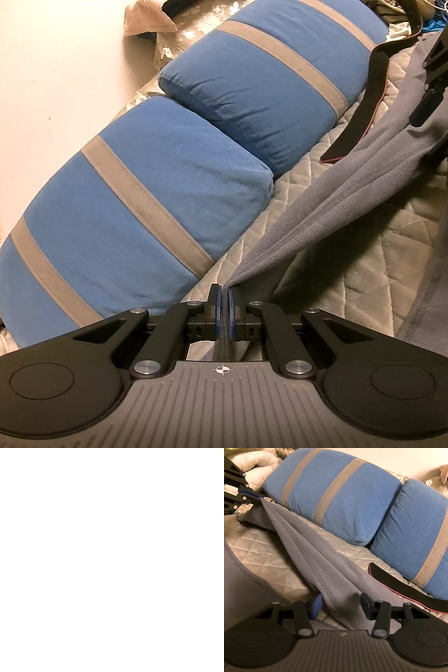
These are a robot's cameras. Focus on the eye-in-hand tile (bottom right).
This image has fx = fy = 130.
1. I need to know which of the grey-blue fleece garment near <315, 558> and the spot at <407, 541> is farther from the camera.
The spot at <407, 541>.
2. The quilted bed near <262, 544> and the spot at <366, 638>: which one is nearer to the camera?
The spot at <366, 638>.
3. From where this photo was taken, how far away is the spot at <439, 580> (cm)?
27.6 centimeters.
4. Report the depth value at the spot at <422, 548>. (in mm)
299 millimeters.
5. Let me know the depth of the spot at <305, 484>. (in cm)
42.6 centimeters.
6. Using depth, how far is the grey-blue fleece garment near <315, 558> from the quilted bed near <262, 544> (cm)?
17.8 centimeters.
